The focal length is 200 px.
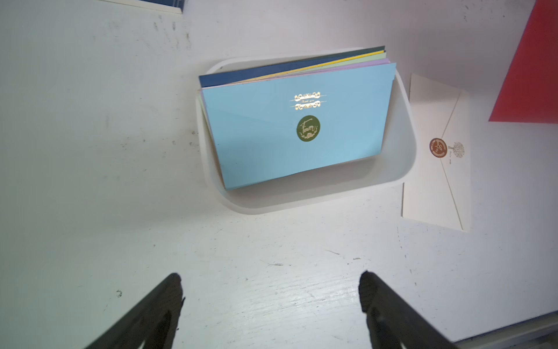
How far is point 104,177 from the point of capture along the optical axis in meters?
0.24

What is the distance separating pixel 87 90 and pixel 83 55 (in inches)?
1.96

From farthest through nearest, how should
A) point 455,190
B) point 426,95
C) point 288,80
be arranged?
point 426,95 > point 455,190 > point 288,80

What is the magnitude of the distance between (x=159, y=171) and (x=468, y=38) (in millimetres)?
557

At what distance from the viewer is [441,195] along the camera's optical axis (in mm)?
289

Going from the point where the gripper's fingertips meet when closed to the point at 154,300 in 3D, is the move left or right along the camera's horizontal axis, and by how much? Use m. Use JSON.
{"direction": "left", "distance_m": 0.046}

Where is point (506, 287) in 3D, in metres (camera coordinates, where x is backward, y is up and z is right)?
(-0.277, -0.154, 0.327)

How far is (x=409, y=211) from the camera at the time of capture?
278 mm

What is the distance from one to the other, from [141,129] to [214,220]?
0.15 meters

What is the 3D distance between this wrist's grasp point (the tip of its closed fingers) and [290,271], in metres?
0.17

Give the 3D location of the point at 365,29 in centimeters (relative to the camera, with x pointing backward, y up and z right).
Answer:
(-33.0, 22.5, 15.1)

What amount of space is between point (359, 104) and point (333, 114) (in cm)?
3.4

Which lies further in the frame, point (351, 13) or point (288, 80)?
point (351, 13)

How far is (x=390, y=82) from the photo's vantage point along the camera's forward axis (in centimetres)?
23.1

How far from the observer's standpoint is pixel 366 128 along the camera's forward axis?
0.25m

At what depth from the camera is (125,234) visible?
0.23 metres

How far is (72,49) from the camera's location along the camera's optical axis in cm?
26.4

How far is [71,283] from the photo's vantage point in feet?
0.71

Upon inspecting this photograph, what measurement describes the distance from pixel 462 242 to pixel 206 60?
445 millimetres

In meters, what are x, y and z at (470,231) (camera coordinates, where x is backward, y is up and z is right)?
(-0.285, -0.082, 0.284)

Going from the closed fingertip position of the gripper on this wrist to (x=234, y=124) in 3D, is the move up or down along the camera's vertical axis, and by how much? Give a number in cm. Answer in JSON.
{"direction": "up", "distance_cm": 9.8}

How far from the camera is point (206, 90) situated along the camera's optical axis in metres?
0.19

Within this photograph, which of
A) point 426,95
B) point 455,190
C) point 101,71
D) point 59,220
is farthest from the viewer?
point 426,95

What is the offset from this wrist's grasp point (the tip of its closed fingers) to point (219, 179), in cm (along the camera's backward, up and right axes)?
(-12.2, 4.3, -6.3)

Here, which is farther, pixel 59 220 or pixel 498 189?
pixel 498 189

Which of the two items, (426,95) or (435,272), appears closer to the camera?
(435,272)

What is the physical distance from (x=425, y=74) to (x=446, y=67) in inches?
1.81
